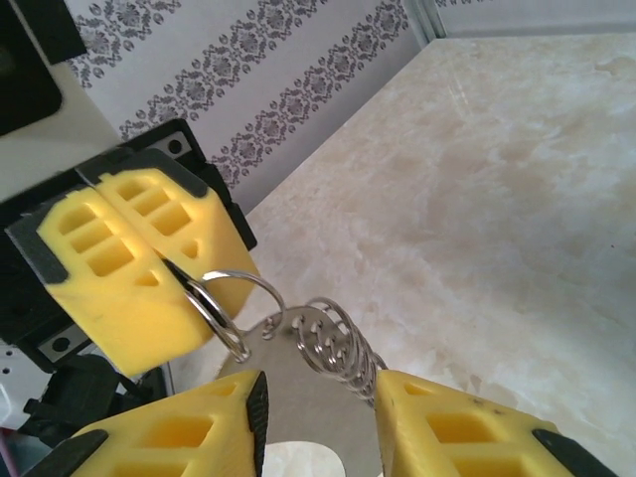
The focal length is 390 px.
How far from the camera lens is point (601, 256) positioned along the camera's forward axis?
1.028ft

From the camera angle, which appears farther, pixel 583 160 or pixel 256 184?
pixel 256 184

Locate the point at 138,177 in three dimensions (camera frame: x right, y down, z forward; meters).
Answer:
(-0.059, -0.021, 0.127)

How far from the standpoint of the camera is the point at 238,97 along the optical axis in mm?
672

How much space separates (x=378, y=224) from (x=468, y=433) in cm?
42.8

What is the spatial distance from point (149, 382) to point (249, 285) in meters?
0.50

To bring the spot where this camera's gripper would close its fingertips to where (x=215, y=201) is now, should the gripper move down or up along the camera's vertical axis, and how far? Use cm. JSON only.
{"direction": "up", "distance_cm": 4.8}

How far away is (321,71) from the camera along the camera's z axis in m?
0.71

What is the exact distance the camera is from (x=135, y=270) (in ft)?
0.33

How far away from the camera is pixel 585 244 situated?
326mm

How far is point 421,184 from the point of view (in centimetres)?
49.2

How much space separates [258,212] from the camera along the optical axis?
692 mm

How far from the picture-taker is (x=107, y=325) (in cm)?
10.0

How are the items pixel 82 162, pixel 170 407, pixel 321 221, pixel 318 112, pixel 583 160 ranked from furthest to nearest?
pixel 318 112, pixel 321 221, pixel 583 160, pixel 82 162, pixel 170 407

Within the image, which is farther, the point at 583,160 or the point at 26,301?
the point at 583,160

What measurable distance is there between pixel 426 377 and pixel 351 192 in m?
0.30

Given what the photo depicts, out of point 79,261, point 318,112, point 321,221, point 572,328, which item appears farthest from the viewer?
point 318,112

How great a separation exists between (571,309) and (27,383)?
0.49m

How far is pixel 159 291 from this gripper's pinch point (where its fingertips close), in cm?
4.6

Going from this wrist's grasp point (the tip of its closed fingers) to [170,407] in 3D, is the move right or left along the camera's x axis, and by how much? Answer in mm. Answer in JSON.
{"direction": "left", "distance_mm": 28}

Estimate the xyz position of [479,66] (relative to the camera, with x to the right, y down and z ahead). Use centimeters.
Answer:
(24.4, -26.7, 58.7)

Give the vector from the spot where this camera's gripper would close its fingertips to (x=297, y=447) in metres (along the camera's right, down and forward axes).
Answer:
(-0.020, 0.154, 0.265)

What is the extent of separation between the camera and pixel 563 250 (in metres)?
0.33

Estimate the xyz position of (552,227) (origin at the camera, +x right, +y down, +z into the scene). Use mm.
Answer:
(213, -14, 354)

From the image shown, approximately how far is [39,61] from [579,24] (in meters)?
0.65

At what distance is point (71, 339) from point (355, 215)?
0.41m

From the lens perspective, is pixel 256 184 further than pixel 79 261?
Yes
